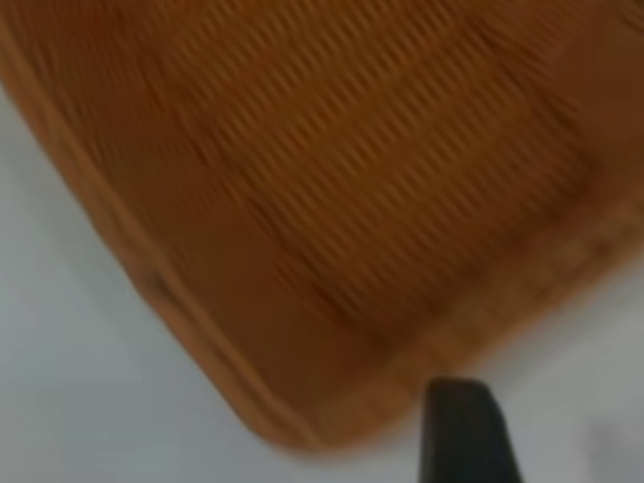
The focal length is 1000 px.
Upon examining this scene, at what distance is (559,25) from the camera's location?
1.245ft

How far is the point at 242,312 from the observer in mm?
357

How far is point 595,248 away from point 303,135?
0.16 metres

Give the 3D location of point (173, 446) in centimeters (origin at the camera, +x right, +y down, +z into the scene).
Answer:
(-6.3, 8.7, 42.7)

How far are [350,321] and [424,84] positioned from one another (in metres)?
0.10

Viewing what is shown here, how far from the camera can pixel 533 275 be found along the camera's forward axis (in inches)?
12.59

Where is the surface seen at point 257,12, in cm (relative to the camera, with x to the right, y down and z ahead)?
(-2.9, -10.4, 44.7)

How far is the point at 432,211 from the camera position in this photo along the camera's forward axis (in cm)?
41.4

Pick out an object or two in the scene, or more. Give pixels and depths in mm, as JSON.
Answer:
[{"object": "basket", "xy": [339, 110], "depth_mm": 431}]

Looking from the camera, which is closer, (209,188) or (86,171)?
(86,171)

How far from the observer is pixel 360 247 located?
417 mm

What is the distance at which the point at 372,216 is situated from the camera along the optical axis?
0.42 m

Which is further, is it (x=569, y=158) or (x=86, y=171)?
(x=569, y=158)

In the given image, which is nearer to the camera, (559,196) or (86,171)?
(86,171)

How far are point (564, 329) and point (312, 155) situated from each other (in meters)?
0.12

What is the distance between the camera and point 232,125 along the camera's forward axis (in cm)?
43.9

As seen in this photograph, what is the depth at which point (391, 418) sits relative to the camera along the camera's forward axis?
0.32 m

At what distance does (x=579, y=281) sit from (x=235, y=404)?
0.375 ft
